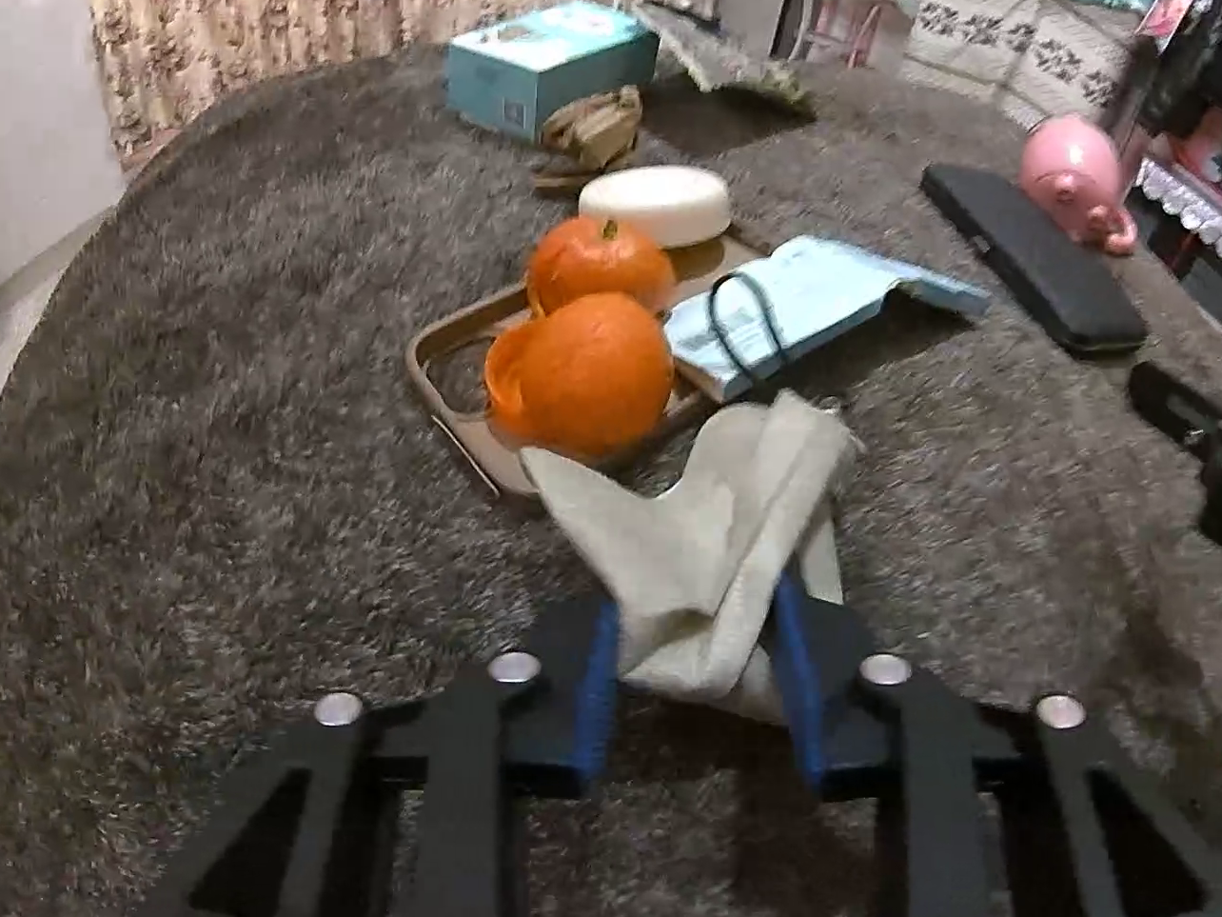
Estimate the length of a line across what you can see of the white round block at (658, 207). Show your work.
Physical span ≈ 5.7 cm
Edge pixels: (579, 207), (728, 207)
Apparent span = 728 − 579 = 149 px
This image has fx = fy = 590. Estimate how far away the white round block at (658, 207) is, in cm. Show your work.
Depth = focal length × physical span ÷ apparent span = 590 × 5.7 ÷ 149 = 22.6 cm
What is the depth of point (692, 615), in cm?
10.4
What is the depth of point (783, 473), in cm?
12.7
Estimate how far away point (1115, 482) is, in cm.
18.5
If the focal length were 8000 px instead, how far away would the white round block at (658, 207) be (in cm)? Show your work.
Depth = focal length × physical span ÷ apparent span = 8000 × 5.7 ÷ 149 = 306.0 cm
